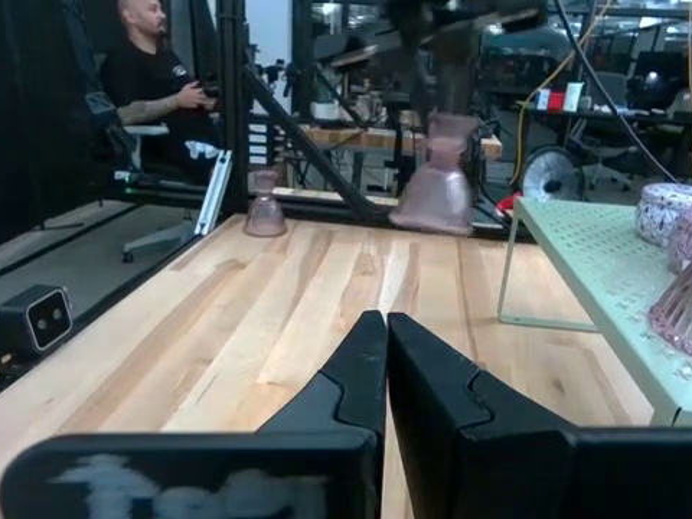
Query: which is nearer, the surface at (594, 276) or the surface at (152, 356)
Result: the surface at (594, 276)
Query: Camera-to-surface at (136, 323) range? Report lengths in millimeters.
Result: approximately 459 millimetres
Query: How long would a straight line from the surface at (359, 265) to the surface at (594, 276) be? Report lengths in millimeters.
Result: approximately 350 millimetres
Query: what is distance of the surface at (5, 87) to the camera
Report lengths in millimeters.
Result: approximately 2443 millimetres
